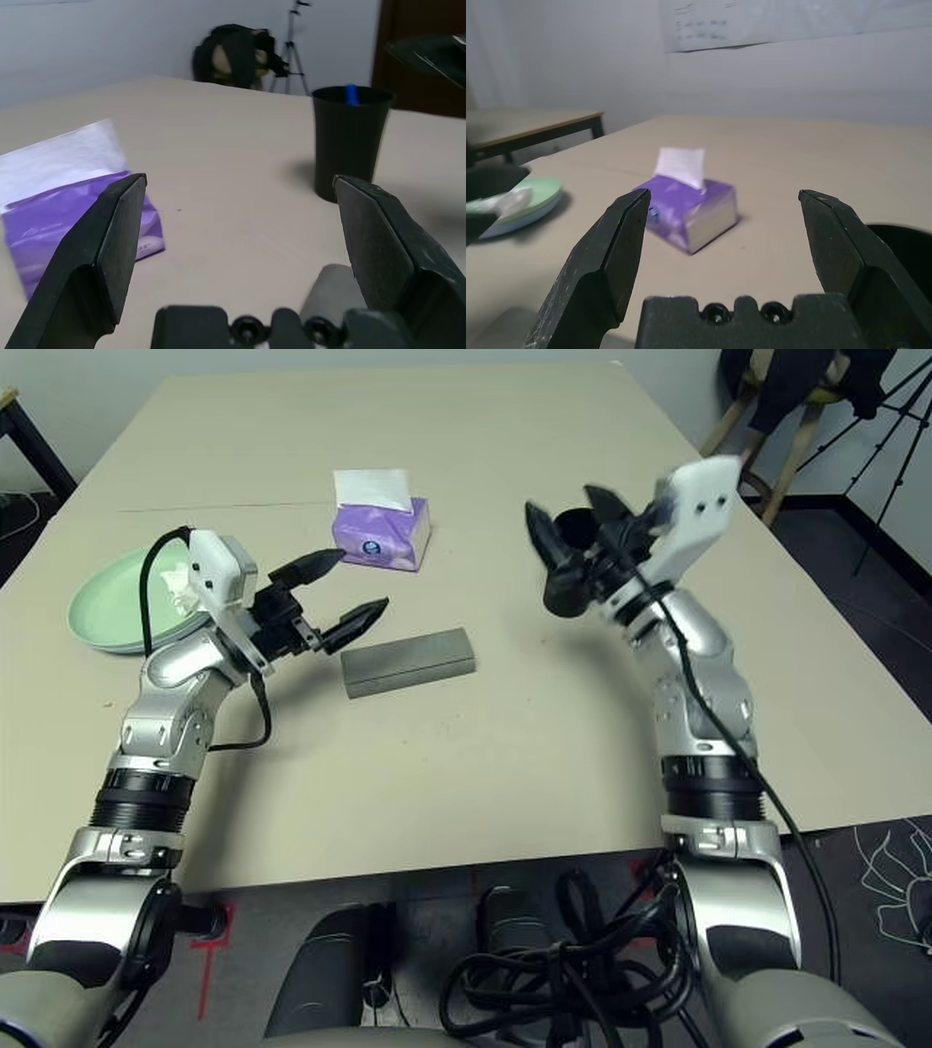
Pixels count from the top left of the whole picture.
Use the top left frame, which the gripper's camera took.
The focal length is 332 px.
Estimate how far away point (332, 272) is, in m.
0.249
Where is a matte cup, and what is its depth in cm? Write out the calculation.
Position in the image: (349, 142)
Opposite edges: (315, 144), (379, 142)
Apparent size = sqrt((379 - 315)**2 + (144 - 142)**2) = 64 px
Real size ~ 6.7 cm
Depth = focal length * real size / apparent size = 332 * 6.7 / 64 = 34.8 cm
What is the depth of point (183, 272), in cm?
28.3
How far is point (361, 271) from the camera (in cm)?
9.9
